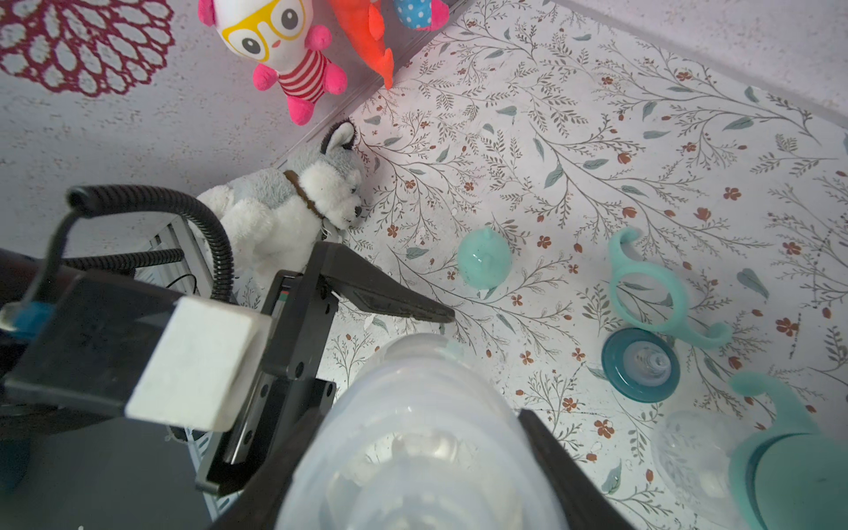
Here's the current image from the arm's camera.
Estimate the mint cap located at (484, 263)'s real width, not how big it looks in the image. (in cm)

6.5 cm

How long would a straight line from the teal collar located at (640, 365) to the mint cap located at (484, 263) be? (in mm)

174 mm

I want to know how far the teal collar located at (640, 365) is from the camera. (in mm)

Somewhere near 284 mm.

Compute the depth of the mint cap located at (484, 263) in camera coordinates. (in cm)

The camera is 33.8 cm from the mint cap located at (484, 263).

